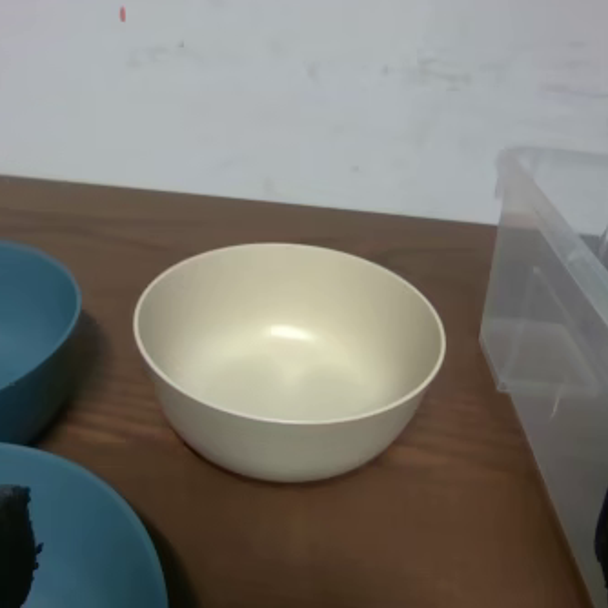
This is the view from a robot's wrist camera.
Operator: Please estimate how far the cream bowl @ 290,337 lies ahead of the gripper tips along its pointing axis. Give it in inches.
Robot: 10.6 inches
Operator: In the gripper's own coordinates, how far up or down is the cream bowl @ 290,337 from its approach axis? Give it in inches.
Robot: 4.7 inches down
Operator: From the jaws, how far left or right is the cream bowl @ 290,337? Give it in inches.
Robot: 0.4 inches left
